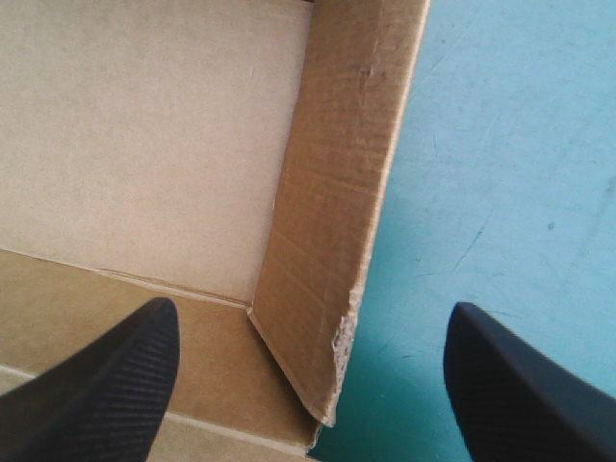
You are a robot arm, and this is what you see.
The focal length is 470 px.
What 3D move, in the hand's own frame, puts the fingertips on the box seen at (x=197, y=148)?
Move the gripper 6.4 cm left, 0.9 cm up and 16.3 cm forward.
